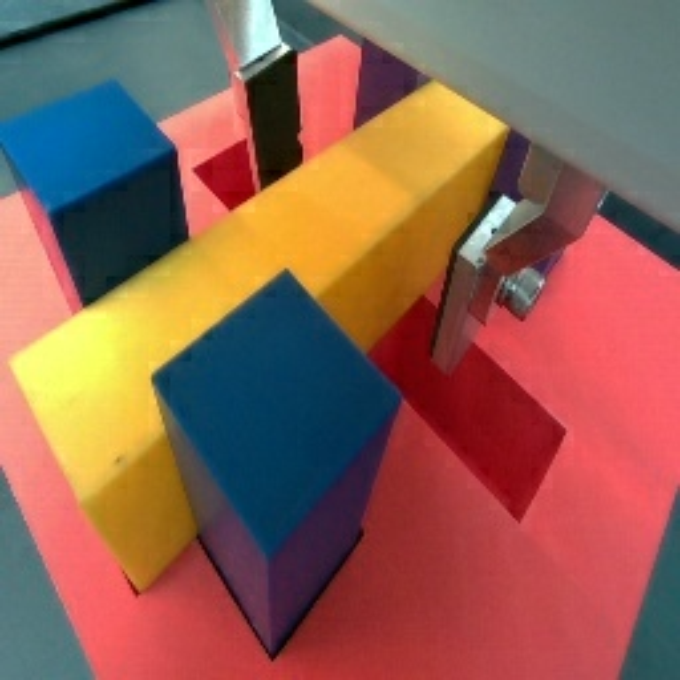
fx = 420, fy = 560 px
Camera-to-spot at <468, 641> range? I'd estimate 10.3 centimetres.
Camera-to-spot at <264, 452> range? I'd estimate 6.4 centimetres.
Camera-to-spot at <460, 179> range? I'd estimate 15.0 centimetres.
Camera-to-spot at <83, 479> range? I'd estimate 8.2 centimetres.
